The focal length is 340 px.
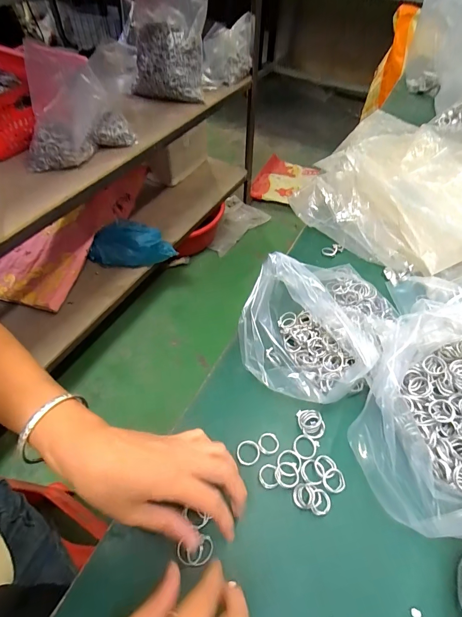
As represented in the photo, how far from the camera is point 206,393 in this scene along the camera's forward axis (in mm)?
363

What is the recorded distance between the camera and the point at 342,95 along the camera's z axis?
6.292 feet

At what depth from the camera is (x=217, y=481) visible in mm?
265

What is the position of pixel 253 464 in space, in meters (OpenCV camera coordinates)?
(0.021, 0.146, 0.320)

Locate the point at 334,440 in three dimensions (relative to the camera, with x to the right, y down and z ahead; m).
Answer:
(0.101, 0.129, 0.336)

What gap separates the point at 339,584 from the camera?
276 millimetres

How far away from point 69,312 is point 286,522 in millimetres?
940

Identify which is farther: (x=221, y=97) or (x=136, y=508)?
(x=221, y=97)

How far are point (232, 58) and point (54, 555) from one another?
126.1cm

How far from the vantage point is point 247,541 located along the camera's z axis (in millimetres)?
293

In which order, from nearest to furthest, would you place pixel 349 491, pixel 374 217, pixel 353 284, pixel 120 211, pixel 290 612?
pixel 290 612 < pixel 349 491 < pixel 353 284 < pixel 374 217 < pixel 120 211

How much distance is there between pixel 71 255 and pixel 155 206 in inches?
15.09

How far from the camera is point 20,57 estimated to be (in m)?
0.830

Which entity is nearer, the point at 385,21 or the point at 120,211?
the point at 120,211

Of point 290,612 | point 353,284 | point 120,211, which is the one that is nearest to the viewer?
point 290,612

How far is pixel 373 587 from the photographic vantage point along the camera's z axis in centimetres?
27.3

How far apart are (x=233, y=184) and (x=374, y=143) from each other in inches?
33.09

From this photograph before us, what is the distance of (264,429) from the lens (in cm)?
34.7

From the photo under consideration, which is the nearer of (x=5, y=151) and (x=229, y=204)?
(x=5, y=151)

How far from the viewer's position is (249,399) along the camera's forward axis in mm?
363

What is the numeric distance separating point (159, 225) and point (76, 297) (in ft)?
1.431

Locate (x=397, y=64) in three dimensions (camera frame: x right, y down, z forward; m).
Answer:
(0.521, -0.762, 1.071)

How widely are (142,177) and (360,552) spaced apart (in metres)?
1.181
